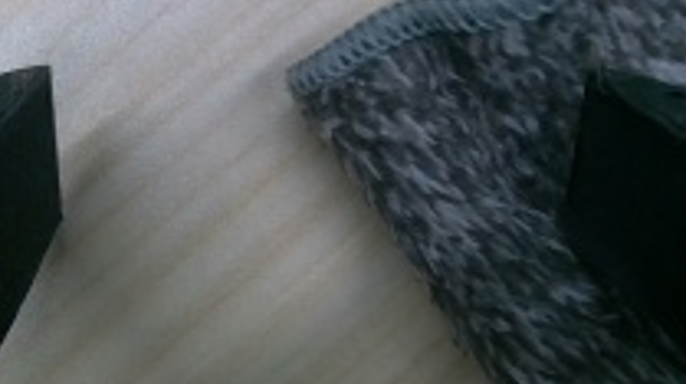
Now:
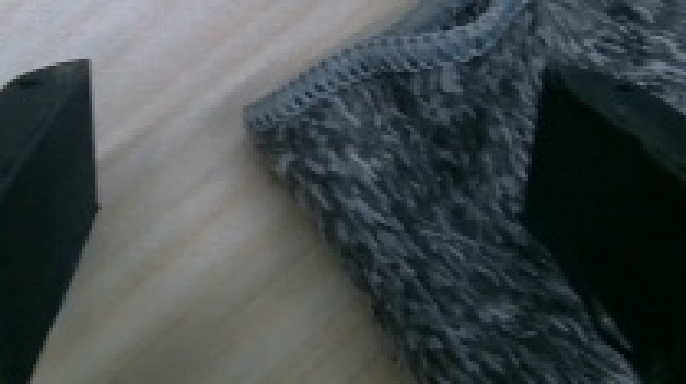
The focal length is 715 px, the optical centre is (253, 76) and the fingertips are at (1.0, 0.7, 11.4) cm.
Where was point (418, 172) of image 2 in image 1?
[478, 139]
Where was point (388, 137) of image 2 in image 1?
[444, 101]
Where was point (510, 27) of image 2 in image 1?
out of view
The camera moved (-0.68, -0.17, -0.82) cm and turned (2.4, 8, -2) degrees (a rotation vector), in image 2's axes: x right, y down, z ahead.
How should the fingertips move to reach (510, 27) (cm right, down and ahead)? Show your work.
Match in image 1: out of view, so can't triangulate
Depth by eye ≈ 10.3 cm
Right of the camera = (x - centre x) × depth / focal length = (510 - 253) × 10.3 / 715 = 3.7 cm
Down from the camera = (y - centre y) × depth / focal length = (27 - 76) × 10.3 / 715 = -0.7 cm
From the fingertips = (right, down, depth) - fingertips = (3.7, -0.7, 10.3) - (1.0, 0.7, 11.4) = (2.7, -1.4, -1.1) cm
If I closed now, would that point be between the fingertips? maybe
